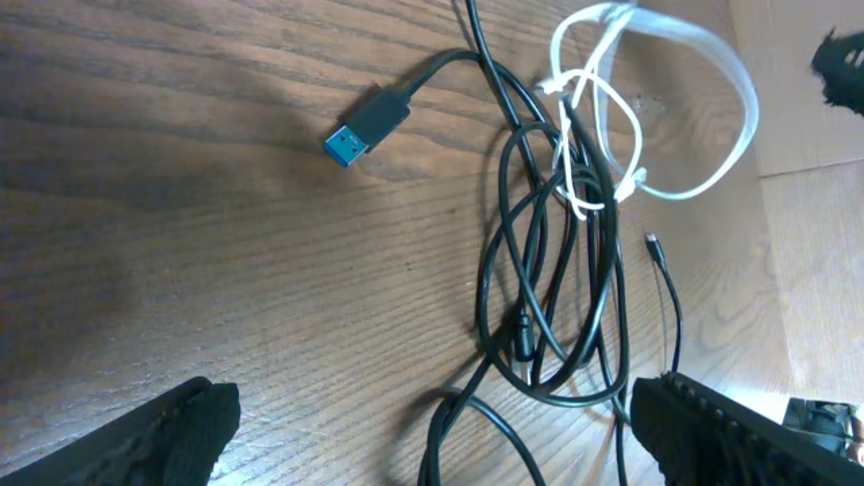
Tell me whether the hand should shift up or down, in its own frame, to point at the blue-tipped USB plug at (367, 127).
Up
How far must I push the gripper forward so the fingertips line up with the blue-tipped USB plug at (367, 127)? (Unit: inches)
4.2 in
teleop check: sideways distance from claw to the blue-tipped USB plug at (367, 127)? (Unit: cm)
Left: 2.7 cm
